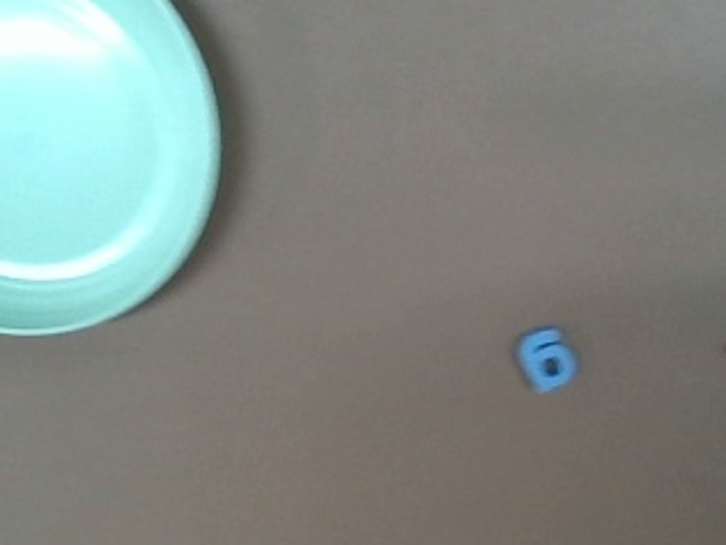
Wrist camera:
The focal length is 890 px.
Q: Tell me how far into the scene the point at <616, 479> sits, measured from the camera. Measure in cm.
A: Depth: 49.2 cm.
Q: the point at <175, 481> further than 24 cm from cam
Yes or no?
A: yes
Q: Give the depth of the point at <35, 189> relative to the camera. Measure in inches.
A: Close to 17.9 in.
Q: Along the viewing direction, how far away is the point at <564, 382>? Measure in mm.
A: About 471 mm.
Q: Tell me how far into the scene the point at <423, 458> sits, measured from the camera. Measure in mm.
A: About 491 mm.
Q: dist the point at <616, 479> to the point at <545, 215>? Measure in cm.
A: About 15.9 cm, straight-line.
